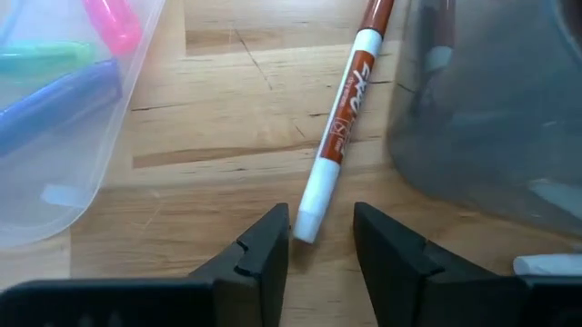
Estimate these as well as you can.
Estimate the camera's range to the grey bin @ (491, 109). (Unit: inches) 5.1 in
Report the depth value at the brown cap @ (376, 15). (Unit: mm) 132 mm
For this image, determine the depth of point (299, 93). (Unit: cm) 12.6 cm
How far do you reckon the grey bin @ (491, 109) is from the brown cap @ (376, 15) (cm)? 6.5 cm
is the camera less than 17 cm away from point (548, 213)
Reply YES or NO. YES
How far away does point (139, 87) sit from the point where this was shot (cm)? 12.0 cm
